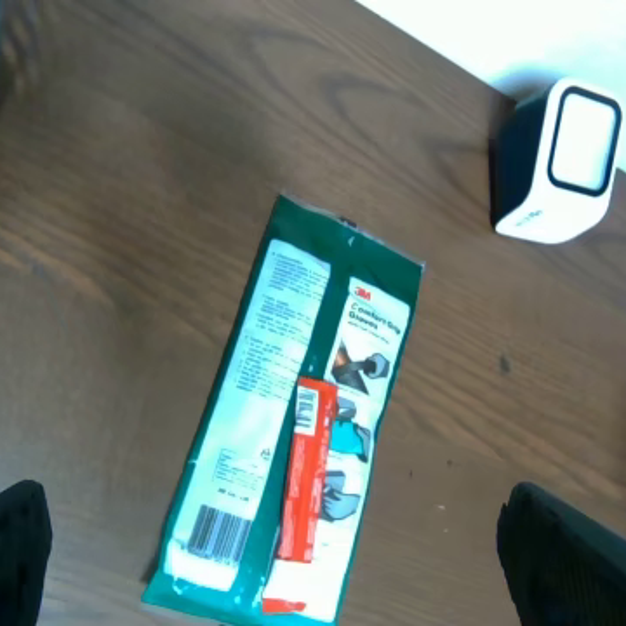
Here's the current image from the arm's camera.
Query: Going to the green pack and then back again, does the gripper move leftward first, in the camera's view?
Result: No
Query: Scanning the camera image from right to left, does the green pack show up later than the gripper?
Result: No
